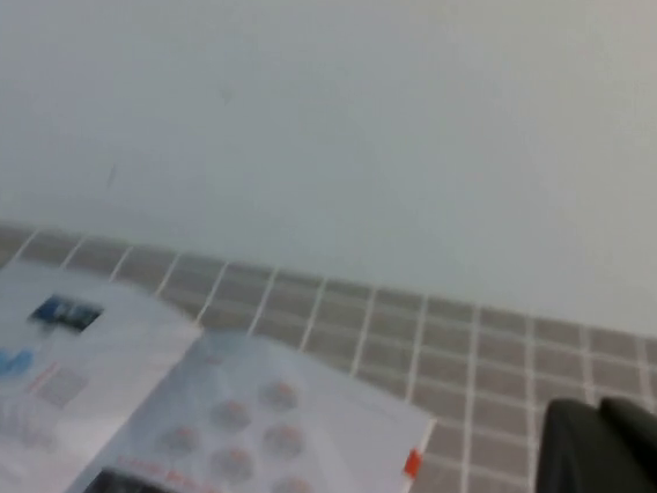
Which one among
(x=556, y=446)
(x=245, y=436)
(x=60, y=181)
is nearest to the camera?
(x=556, y=446)

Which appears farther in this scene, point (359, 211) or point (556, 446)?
point (359, 211)

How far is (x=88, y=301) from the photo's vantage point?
1.973 feet

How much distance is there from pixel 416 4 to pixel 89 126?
0.311m

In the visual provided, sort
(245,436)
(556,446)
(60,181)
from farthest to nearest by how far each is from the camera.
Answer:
(60,181) > (245,436) > (556,446)

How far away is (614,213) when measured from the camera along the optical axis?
0.588 meters

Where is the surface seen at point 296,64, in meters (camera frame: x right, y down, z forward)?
(-0.025, -0.144, 0.557)

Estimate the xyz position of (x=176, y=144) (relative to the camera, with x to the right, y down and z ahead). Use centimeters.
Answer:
(-13.6, -9.2, 62.8)

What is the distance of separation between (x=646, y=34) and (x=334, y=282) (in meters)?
0.339

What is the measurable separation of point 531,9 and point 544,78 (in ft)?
0.173

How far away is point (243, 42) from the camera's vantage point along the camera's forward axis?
553mm

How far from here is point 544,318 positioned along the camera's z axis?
668mm

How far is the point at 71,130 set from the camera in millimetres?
640

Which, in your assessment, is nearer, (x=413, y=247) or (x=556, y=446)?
(x=556, y=446)

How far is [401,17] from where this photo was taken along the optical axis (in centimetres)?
51.9

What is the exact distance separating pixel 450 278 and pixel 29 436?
0.383 metres

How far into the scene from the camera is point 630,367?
62.7 cm

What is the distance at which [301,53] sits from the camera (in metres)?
0.551

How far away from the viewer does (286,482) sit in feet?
1.598

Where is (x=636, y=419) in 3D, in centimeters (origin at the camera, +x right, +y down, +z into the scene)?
(4.6, 2.6, 10.6)

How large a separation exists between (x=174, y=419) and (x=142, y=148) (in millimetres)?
255

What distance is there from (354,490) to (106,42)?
40.0cm
